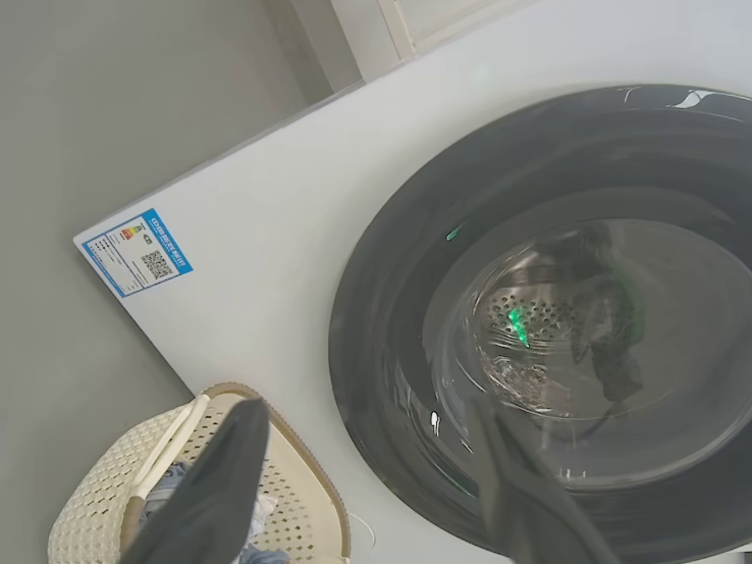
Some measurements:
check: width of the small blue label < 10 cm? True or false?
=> True.
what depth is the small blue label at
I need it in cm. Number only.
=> 47.7
